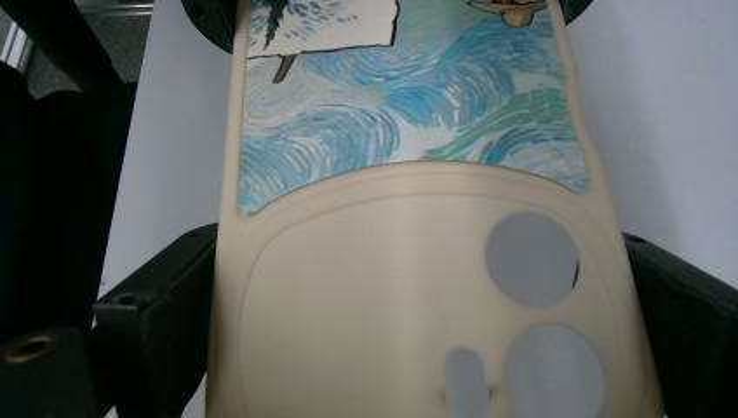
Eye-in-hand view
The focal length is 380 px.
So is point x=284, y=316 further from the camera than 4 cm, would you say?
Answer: Yes.
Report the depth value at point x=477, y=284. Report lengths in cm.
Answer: Its depth is about 6.4 cm.
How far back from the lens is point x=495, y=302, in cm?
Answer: 6.4 cm or so.
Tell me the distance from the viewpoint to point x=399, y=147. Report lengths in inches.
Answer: Point x=399, y=147 sits about 2.7 in away.
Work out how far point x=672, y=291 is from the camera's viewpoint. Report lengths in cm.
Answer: It's about 6.3 cm away.
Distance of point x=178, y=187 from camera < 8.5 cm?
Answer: No.
